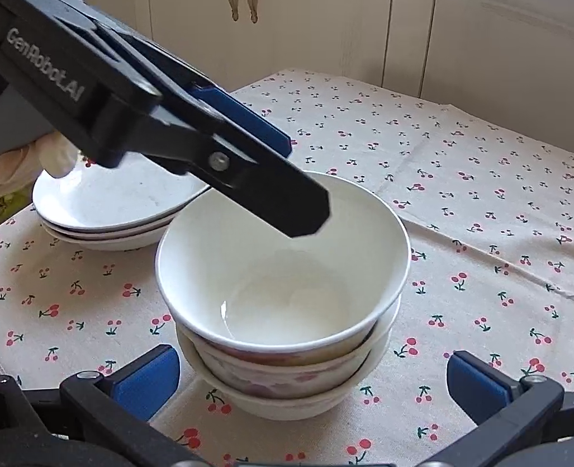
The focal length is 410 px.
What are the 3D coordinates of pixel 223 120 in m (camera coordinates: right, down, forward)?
(-0.018, -0.031, 0.111)

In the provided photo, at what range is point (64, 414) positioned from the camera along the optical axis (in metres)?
0.079

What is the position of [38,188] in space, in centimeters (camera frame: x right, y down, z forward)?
(-21.6, -4.1, 31.4)

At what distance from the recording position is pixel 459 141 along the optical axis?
18.28 inches

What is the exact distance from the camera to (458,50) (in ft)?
2.268

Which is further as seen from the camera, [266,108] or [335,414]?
[266,108]

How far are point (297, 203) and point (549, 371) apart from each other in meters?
0.214

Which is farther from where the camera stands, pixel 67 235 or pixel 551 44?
pixel 551 44

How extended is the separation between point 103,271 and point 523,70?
2.418 ft

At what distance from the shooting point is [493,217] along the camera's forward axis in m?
0.351

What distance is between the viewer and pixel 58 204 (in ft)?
1.099

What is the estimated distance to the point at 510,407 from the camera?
0.072m

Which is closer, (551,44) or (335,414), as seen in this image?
(335,414)

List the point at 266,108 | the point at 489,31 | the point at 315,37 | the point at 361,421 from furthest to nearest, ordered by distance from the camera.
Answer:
the point at 315,37, the point at 489,31, the point at 266,108, the point at 361,421

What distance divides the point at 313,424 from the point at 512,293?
0.586 ft

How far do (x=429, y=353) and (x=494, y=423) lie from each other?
186 millimetres

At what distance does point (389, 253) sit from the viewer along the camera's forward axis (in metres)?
0.186

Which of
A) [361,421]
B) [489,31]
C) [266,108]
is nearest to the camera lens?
[361,421]

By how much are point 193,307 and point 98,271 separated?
161mm

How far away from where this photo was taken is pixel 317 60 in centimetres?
88.5

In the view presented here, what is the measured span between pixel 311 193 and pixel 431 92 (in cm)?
75.7

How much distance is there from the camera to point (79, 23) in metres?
0.095

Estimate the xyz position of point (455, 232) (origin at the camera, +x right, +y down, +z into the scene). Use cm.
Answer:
(14.1, -0.2, 33.2)
